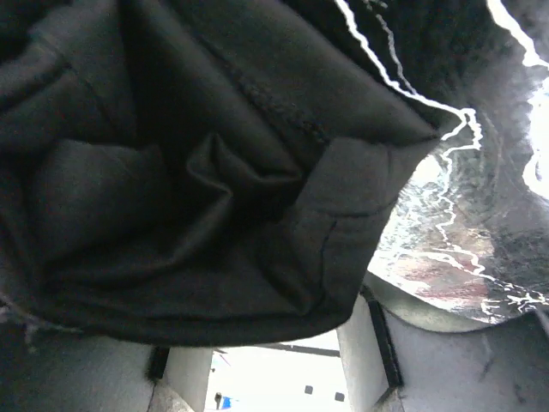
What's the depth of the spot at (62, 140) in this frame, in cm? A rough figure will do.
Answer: Depth: 7 centimeters.
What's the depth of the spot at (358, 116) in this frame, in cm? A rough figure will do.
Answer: Depth: 8 centimeters.
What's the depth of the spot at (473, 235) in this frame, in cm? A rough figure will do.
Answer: Depth: 11 centimeters.
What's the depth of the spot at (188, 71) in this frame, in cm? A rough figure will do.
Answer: Depth: 7 centimeters.
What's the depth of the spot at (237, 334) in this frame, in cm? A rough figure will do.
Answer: Depth: 8 centimeters.
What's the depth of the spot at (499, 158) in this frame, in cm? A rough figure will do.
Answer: Depth: 8 centimeters.
